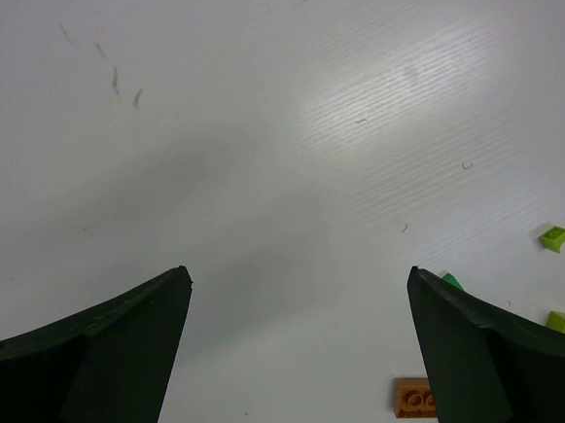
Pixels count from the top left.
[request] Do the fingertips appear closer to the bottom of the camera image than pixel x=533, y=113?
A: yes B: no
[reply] A: yes
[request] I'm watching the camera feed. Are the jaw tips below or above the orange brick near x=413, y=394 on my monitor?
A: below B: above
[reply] B: above
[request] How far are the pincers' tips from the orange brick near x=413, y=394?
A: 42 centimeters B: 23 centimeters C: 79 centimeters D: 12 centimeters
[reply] B: 23 centimeters
